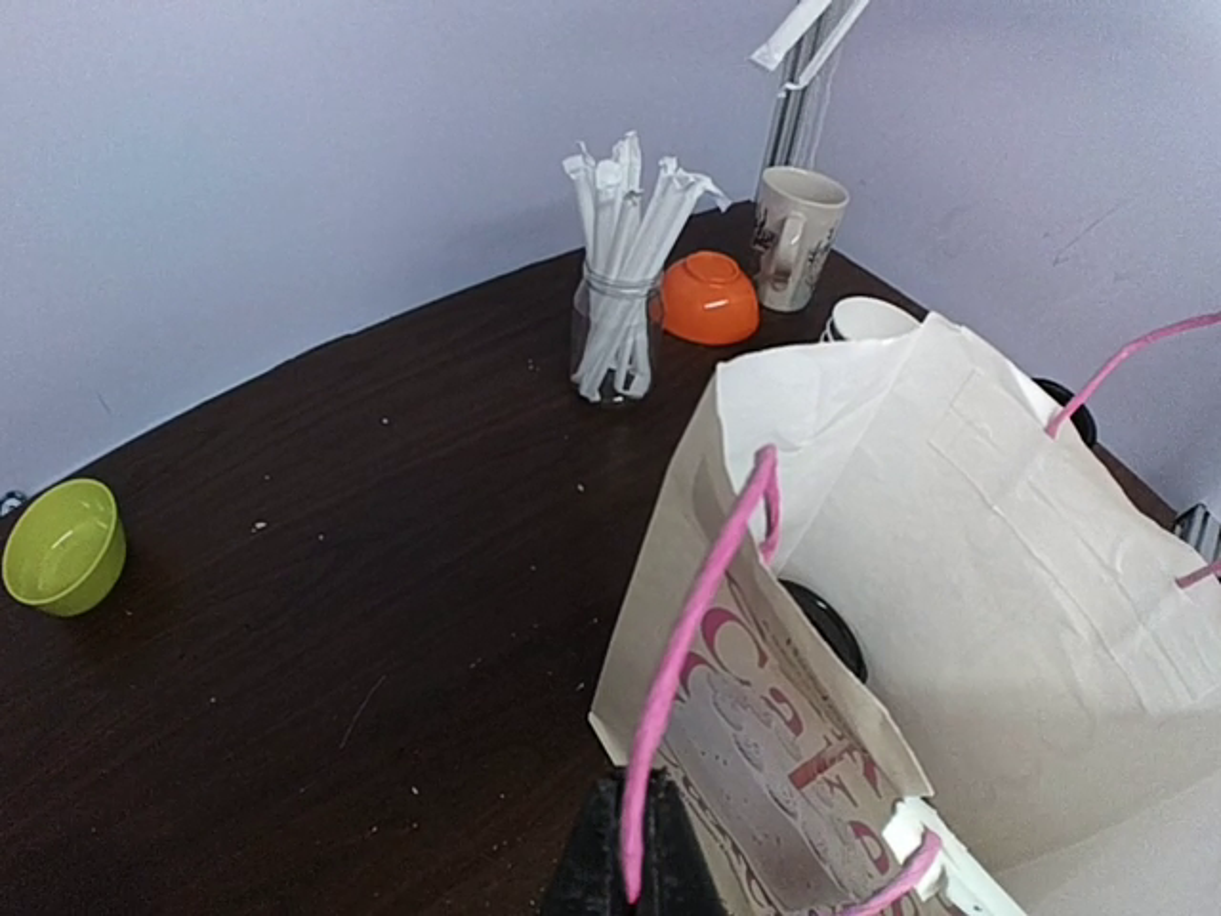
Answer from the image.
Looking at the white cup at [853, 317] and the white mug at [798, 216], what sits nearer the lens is the white cup.
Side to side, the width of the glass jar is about 70 mm.
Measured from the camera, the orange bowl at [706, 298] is 600 mm away.
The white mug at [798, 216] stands 139 mm high.
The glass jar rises 117 mm from the work surface.
